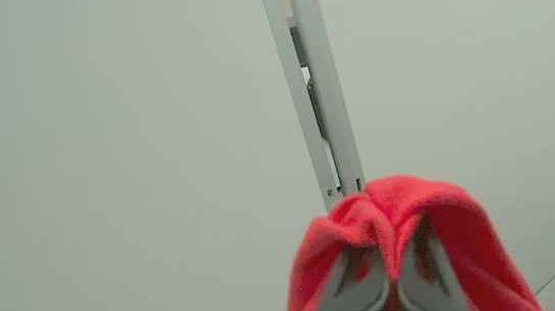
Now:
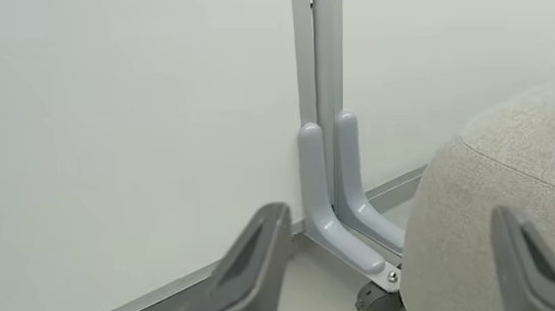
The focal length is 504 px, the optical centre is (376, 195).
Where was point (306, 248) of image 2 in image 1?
out of view
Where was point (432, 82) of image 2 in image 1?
hidden
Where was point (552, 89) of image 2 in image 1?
out of view
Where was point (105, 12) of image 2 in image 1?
out of view
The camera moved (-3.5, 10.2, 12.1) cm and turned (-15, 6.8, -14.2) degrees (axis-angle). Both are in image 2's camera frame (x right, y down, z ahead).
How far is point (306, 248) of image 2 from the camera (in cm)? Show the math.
Match in image 1: out of view, so can't triangulate
Estimated depth: about 84.2 cm
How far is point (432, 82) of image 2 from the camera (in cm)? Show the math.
Match in image 1: hidden, so can't triangulate
Estimated depth: about 87.5 cm
